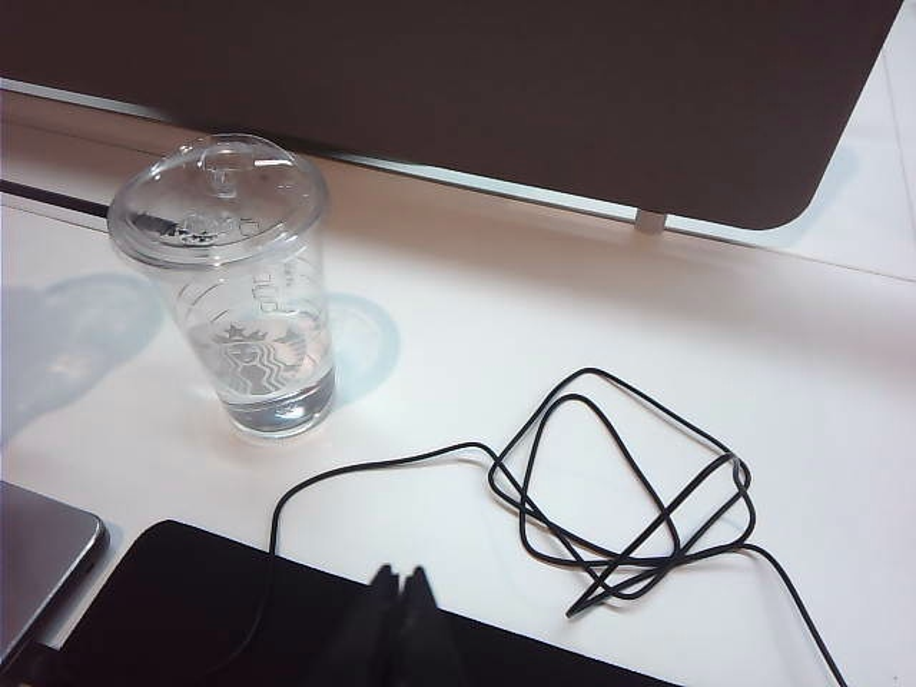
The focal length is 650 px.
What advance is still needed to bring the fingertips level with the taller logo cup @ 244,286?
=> 19.3 cm
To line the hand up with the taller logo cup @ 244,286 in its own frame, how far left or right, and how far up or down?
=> left by 9.3 cm, down by 4.8 cm
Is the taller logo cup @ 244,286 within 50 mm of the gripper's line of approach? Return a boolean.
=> false
